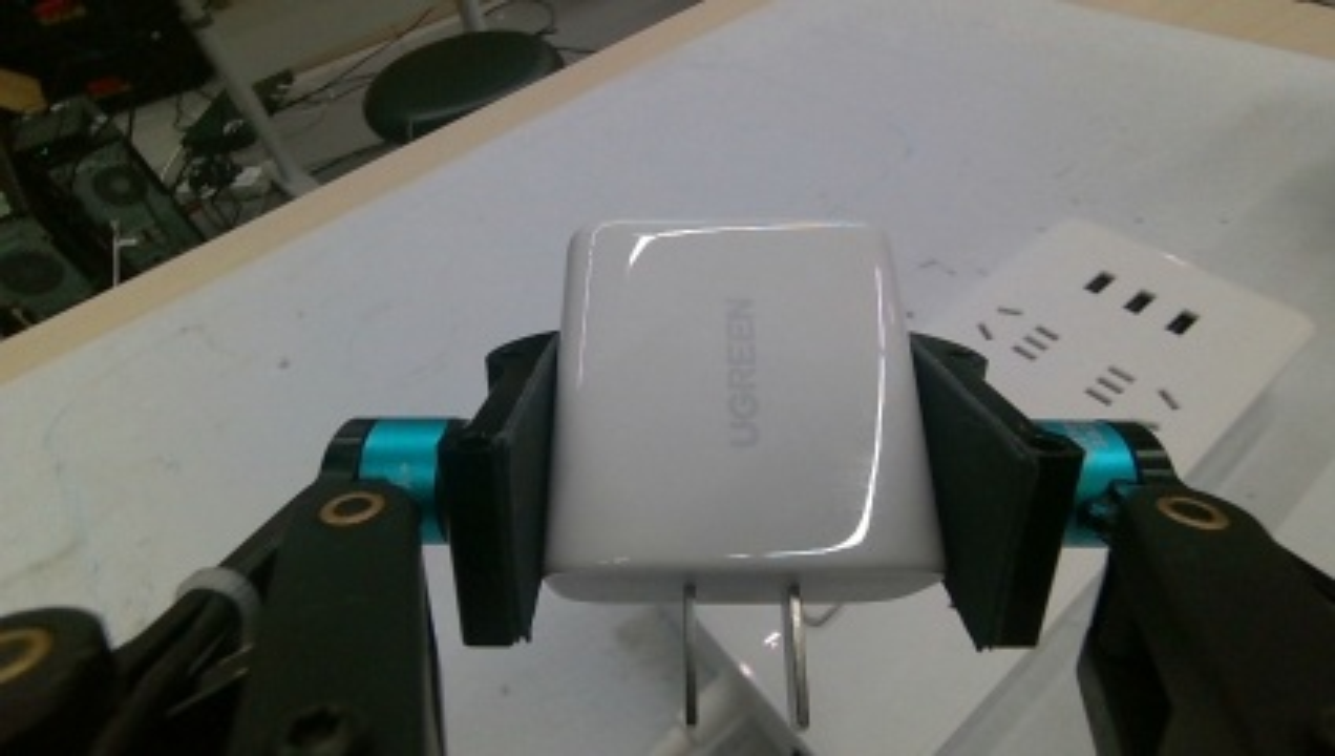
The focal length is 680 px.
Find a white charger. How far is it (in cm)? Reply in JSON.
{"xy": [744, 477], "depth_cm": 9.1}
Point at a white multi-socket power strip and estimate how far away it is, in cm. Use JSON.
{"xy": [1119, 338], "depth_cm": 22.1}
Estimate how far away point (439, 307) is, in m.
0.316
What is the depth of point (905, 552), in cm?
8.6
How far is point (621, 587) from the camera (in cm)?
9.1
